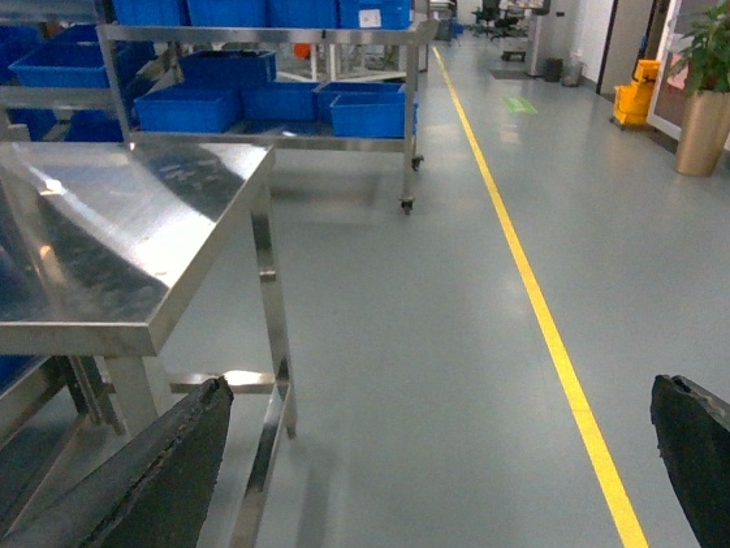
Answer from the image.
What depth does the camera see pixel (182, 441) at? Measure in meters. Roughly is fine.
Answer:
0.08
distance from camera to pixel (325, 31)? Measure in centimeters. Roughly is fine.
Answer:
245
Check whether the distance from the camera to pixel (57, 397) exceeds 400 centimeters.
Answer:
no
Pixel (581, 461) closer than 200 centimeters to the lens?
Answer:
yes
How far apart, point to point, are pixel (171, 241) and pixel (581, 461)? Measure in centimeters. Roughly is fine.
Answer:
116
